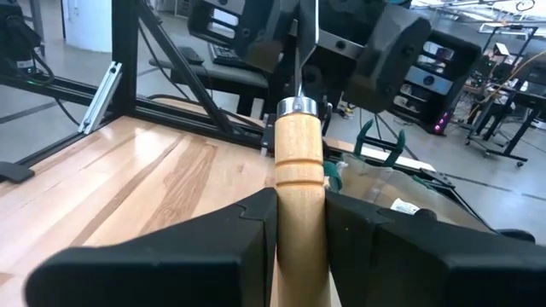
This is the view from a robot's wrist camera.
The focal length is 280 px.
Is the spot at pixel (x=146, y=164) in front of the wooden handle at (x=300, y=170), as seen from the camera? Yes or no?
No
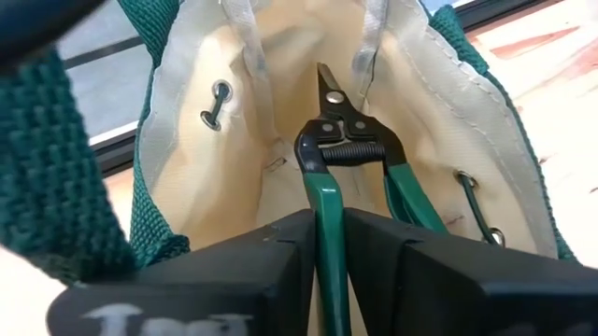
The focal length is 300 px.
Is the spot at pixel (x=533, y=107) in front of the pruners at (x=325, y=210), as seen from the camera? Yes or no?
No
